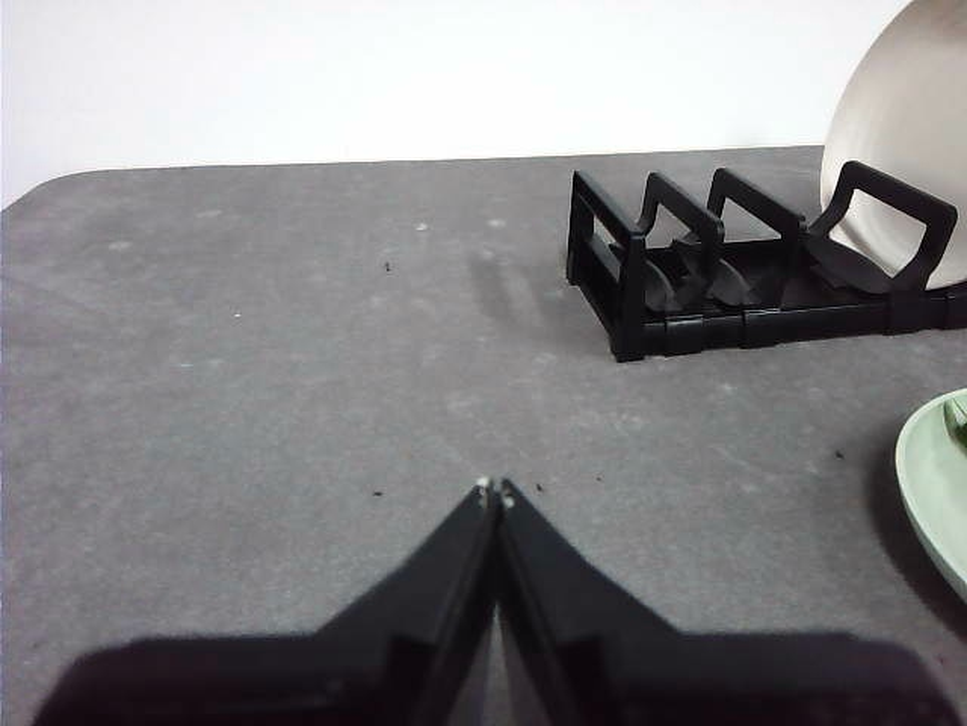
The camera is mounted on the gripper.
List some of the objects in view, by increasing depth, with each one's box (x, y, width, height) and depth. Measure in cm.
1. light green plate: [896, 389, 71, 211], 31.2 cm
2. black dish rack: [567, 160, 400, 201], 43.0 cm
3. white plate: [820, 0, 147, 289], 48.0 cm

